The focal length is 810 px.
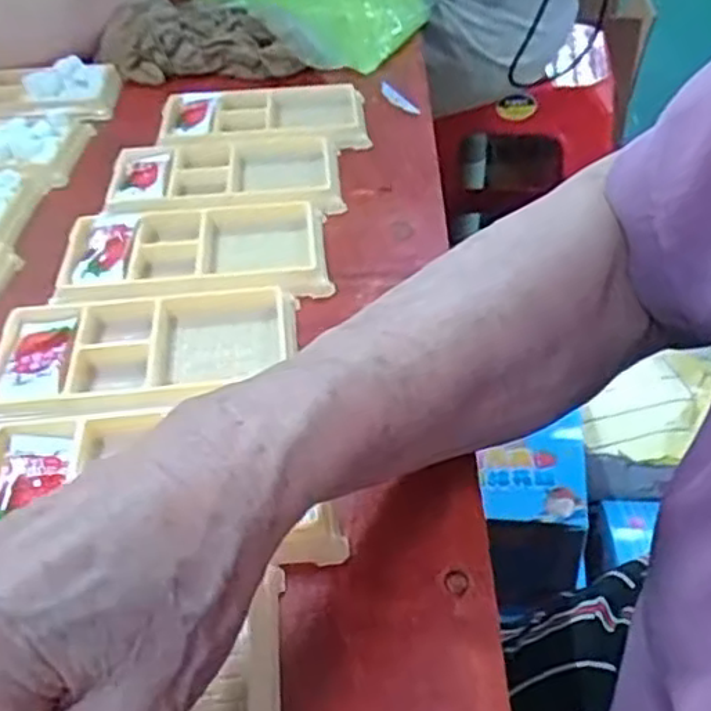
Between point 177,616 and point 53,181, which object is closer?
point 177,616

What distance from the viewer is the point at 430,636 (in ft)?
0.835

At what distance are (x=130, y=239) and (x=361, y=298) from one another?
12.2cm

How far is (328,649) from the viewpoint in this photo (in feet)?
0.826

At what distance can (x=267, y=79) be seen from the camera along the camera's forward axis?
24.00 inches

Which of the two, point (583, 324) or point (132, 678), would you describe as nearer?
point (132, 678)

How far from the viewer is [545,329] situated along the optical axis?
277mm

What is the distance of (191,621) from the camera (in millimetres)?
173

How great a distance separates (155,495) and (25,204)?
0.337m

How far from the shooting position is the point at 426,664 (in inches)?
9.72

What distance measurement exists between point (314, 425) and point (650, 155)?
6.19 inches

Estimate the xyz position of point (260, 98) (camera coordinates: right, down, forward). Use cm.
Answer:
(-6.4, -17.0, 55.1)

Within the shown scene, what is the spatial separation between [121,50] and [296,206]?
10.12 inches

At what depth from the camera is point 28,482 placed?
0.290 metres

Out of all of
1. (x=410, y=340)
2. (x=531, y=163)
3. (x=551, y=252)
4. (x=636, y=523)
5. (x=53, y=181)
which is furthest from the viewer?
(x=531, y=163)

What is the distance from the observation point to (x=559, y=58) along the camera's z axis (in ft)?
3.782

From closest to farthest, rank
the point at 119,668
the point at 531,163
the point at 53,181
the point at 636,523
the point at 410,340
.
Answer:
the point at 119,668, the point at 410,340, the point at 53,181, the point at 636,523, the point at 531,163

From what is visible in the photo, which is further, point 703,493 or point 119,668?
point 703,493

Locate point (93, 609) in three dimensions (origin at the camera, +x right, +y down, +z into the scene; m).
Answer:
(-0.055, 0.053, 0.163)

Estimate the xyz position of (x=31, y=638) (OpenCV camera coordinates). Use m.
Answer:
(-0.065, 0.057, 0.156)

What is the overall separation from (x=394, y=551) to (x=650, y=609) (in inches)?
3.54

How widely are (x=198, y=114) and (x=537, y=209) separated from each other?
31.1 centimetres

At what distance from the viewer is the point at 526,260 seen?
0.907 ft
